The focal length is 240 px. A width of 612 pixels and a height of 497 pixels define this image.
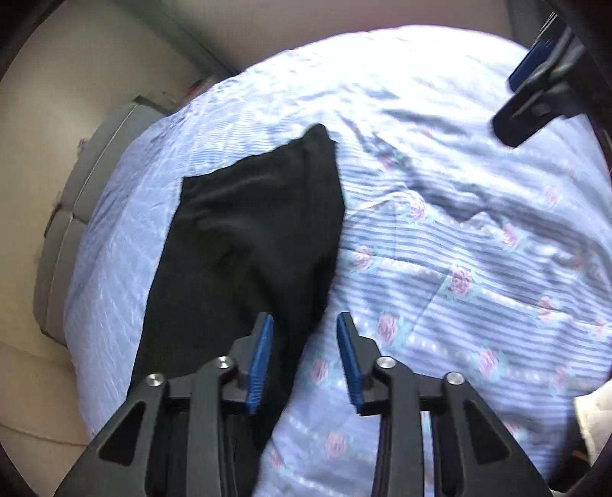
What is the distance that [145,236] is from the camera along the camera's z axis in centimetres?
46.7

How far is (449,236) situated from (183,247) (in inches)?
12.35

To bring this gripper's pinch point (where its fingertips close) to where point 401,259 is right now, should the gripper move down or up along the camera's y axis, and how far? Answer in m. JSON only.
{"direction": "up", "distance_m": 0.035}

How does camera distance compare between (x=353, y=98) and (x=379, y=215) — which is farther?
(x=353, y=98)

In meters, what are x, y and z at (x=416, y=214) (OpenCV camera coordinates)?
(0.091, -0.036, 0.168)

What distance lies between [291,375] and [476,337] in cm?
13.7

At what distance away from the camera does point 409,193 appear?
0.582ft

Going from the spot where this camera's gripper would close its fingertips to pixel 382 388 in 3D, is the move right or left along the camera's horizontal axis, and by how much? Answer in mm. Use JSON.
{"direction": "right", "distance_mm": 28}

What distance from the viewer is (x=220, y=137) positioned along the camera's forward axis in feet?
1.471

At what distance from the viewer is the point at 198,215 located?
30.4 cm

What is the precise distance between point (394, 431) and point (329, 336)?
0.121m

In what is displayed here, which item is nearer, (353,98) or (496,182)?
(496,182)

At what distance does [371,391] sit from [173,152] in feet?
2.653

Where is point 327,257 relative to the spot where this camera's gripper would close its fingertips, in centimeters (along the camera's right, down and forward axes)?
(2.0, -3.7, 5.4)

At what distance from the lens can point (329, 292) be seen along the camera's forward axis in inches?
7.11

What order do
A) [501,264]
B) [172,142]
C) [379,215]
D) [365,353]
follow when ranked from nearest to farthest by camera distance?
[365,353] < [501,264] < [379,215] < [172,142]

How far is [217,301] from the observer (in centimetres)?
22.9

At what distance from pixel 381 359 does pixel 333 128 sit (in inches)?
10.89

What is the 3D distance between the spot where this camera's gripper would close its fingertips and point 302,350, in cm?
5.4

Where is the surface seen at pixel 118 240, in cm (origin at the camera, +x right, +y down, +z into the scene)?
(-63.9, -6.7, 62.8)

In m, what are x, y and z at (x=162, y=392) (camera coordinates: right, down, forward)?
(-0.047, 0.045, 0.059)

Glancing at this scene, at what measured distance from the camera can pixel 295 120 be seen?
330 mm

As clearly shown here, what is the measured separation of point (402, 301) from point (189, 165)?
533 millimetres

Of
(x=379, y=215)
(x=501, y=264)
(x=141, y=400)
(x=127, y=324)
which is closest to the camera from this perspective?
(x=141, y=400)

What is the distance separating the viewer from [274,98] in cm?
40.8

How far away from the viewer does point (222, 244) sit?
0.248 metres

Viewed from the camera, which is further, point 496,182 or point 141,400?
point 496,182
